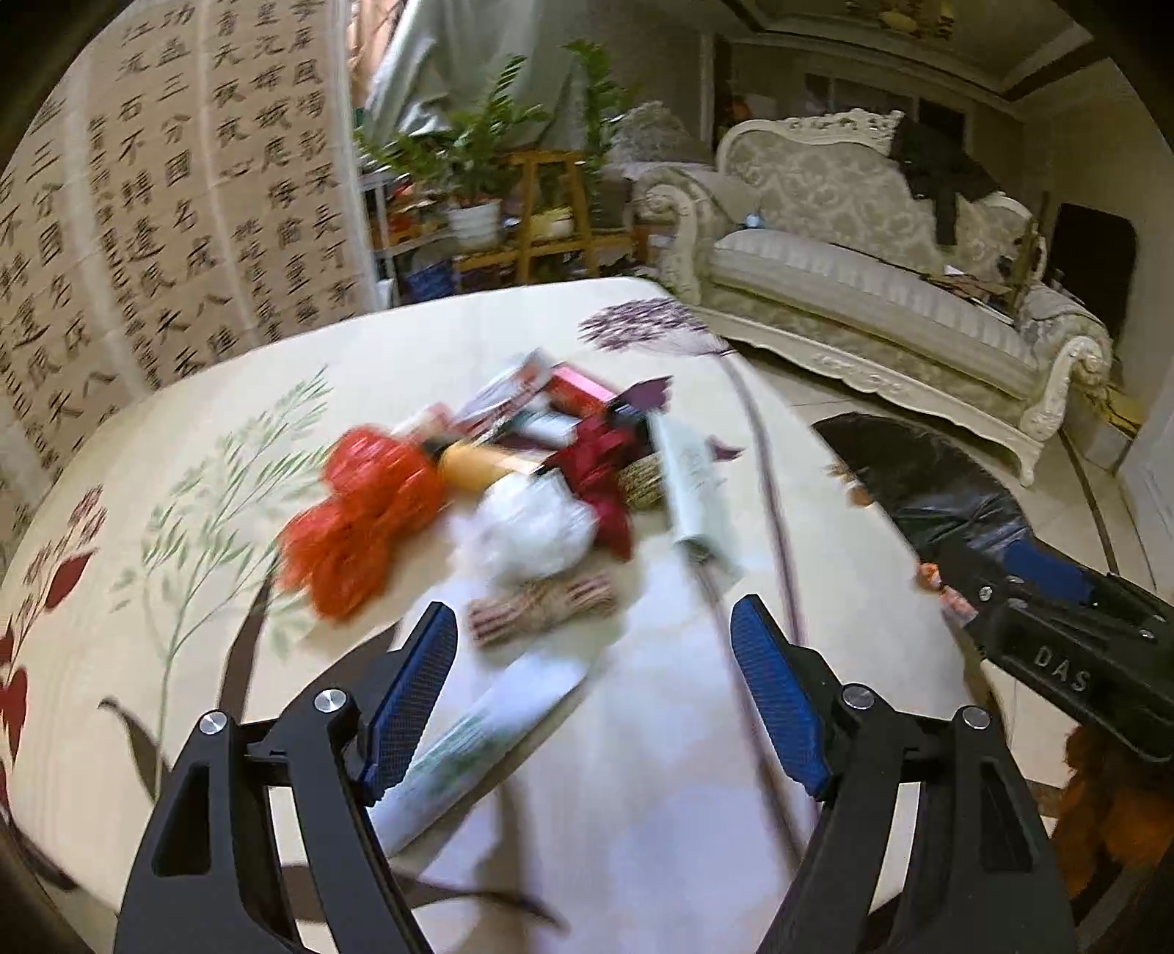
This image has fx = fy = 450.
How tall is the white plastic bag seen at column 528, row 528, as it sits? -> around 4.3cm
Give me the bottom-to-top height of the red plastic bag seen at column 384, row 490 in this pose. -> around 4.4cm
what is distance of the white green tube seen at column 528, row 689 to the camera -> around 13.8cm
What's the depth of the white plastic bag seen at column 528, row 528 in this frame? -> around 14.4cm
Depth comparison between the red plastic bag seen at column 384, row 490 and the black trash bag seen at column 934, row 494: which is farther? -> the black trash bag
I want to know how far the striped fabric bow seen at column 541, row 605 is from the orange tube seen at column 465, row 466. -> around 7.8cm
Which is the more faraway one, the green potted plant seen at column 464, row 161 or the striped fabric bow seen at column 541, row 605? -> the green potted plant
